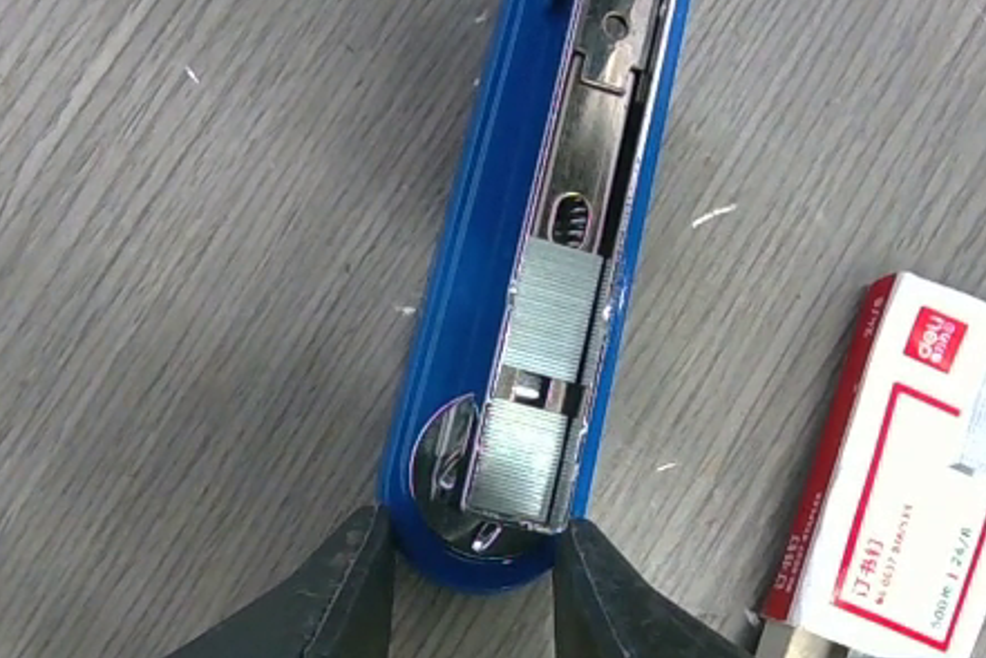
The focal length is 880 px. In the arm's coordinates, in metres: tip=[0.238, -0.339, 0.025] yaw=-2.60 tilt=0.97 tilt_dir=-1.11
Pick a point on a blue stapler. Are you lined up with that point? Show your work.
Blue stapler: at (493, 448)
Spot straight below the gripper: (467, 528)
Error right in the picture ≈ 0.003 m
Error up in the picture ≈ 0.012 m
Picture right, in the arm's axes = (cos(yaw), sin(yaw)) = (cos(-2.60), sin(-2.60)) = (-0.857, -0.516)
Picture up, in the arm's axes = (-sin(yaw), cos(yaw)) = (0.516, -0.857)
Move = error right × picture right + error up × picture up = 0.003 × (-0.857, -0.516) + 0.012 × (0.516, -0.857) = (0.004, -0.012) m
New position = tip + move = (0.238, -0.339) + (0.004, -0.012) = (0.242, -0.351) m
Length of the move = √(0.004² + (-0.012)²) = 0.013 m
Lined up (within 0.02 m)? 0.013 < 0.02, so yes
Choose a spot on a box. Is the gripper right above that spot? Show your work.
Box: at (951, 381)
Spot straight below the gripper: (467, 528)
Error right in the picture ≈ 0.089 m
Error up in the picture ≈ 0.027 m
Picture right, in the arm's axes = (cos(yaw), sin(yaw)) = (cos(-2.60), sin(-2.60)) = (-0.857, -0.516)
Picture up, in the arm's axes = (-sin(yaw), cos(yaw)) = (0.516, -0.857)
Move = error right × picture right + error up × picture up = 0.089 × (-0.857, -0.516) + 0.027 × (0.516, -0.857) = (-0.062, -0.069) m
New position = tip + move = (0.238, -0.339) + (-0.062, -0.069) = (0.176, -0.408) m
Length of the move = √((-0.062)² + (-0.069)²) = 0.093 m
Lined up (within 0.02 m)? 0.093 ≥ 0.02, so no
